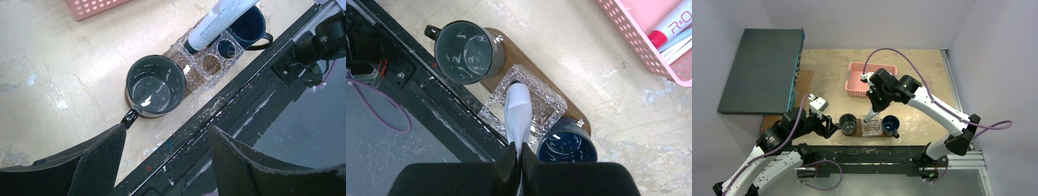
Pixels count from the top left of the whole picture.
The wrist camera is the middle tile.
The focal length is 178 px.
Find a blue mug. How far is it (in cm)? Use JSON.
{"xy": [566, 149], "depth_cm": 33.2}
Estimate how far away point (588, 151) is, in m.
0.278
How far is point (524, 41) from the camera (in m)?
0.345
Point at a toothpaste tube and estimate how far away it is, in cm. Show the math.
Location: (517, 110)
Opposite edges: (504, 120), (531, 120)
Size in the image = 531 - 504 = 27 px
Real size ≈ 2.7 cm
Distance = focal length * real size / size in the image = 178 * 2.7 / 27 = 17.8 cm
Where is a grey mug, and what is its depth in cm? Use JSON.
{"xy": [464, 51], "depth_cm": 32.8}
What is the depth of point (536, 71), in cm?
33.4
